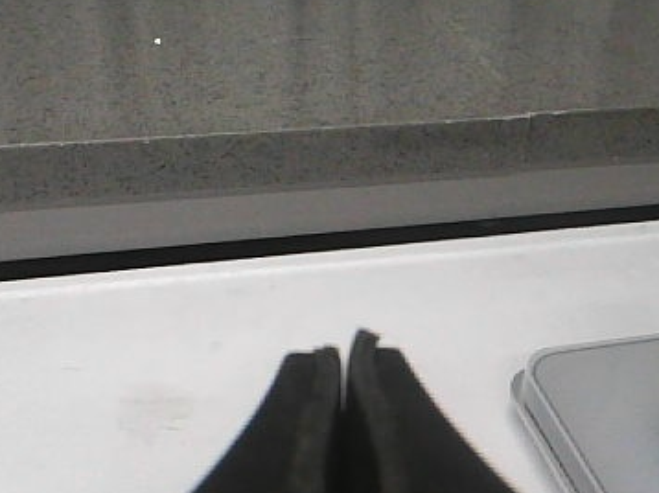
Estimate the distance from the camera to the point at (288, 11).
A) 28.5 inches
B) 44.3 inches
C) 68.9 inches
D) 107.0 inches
A) 28.5 inches
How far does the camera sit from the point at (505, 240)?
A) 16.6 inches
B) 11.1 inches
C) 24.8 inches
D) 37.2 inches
C) 24.8 inches
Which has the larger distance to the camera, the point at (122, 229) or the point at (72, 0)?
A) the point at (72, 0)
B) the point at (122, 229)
A) the point at (72, 0)
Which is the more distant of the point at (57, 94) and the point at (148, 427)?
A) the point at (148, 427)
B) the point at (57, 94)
B) the point at (57, 94)
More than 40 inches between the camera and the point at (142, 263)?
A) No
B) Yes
A) No
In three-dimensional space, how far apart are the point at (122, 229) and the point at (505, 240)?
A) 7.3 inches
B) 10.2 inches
B) 10.2 inches
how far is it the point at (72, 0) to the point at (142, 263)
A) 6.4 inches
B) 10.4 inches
B) 10.4 inches
